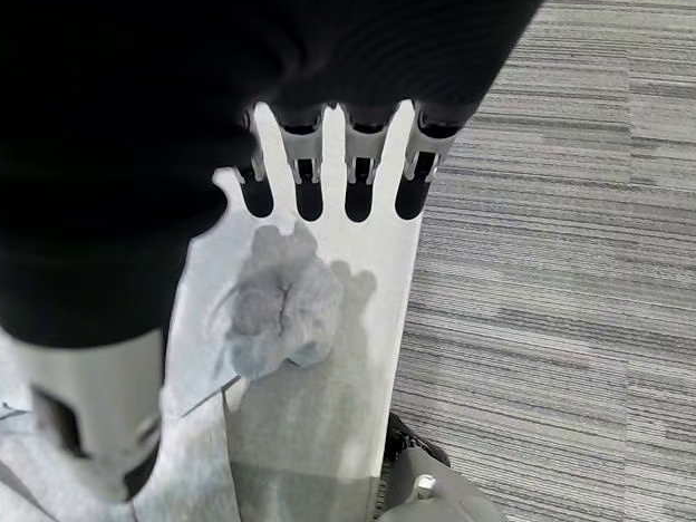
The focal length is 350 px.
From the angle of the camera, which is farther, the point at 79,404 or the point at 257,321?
the point at 257,321

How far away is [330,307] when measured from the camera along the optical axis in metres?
0.21

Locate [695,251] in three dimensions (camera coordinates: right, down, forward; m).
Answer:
(0.791, -0.020, 0.837)

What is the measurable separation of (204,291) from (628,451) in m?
0.91

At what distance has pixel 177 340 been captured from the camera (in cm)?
19.6

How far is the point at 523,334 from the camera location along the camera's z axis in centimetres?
82.2

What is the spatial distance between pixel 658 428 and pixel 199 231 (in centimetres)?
99.9

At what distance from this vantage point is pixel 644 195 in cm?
89.4

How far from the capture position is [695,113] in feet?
3.09

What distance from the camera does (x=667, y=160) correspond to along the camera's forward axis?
3.001 feet

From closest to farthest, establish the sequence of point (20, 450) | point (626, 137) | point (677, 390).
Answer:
point (20, 450) → point (677, 390) → point (626, 137)

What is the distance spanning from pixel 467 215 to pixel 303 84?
0.92 metres

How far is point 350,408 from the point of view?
191mm

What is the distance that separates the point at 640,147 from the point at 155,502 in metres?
1.20

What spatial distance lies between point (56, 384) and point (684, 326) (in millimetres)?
1072

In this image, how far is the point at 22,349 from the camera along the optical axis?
0.06m

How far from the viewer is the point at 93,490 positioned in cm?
8.4

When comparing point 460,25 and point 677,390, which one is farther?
point 677,390

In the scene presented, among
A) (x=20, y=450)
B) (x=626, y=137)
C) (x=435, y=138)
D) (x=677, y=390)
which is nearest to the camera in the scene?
(x=435, y=138)

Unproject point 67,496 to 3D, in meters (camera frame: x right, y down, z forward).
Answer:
(-0.148, 0.125, 0.172)

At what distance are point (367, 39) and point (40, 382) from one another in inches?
3.30

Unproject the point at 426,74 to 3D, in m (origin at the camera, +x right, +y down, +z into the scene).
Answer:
(0.013, -0.032, 0.064)
